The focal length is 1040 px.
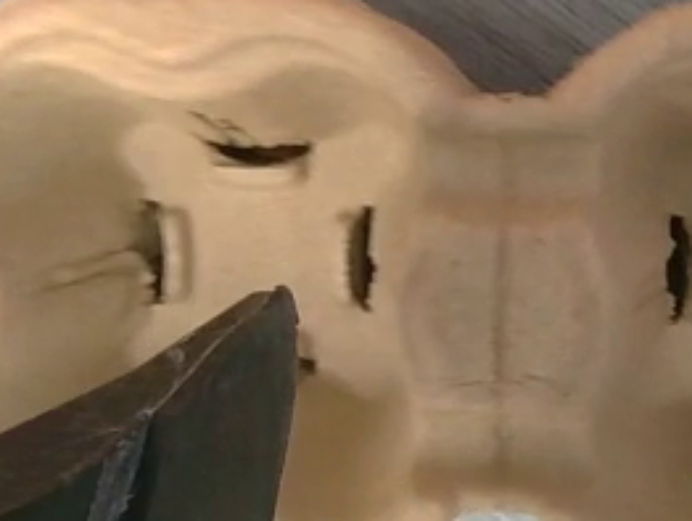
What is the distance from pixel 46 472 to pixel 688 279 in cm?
14.7

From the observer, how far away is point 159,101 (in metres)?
0.189

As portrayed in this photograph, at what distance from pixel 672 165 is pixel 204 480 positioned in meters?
0.117

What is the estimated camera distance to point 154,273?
0.229 m

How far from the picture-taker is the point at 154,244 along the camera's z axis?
229mm

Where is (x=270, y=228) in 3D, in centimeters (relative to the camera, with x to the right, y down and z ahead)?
(-1.5, -0.7, 22.2)

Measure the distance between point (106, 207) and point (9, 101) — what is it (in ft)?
0.110

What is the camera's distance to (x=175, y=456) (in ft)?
0.329

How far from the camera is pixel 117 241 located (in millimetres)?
220

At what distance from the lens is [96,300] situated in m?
0.217

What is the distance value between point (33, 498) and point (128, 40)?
0.111 meters

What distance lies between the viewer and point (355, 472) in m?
0.196

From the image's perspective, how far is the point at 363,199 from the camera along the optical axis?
0.706ft

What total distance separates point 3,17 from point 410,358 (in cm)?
8.8

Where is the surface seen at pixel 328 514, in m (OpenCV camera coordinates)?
(-0.002, 0.045, 0.190)

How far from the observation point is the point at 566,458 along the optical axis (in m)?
0.176

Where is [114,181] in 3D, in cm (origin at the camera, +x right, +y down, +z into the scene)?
(-4.6, -1.6, 21.8)
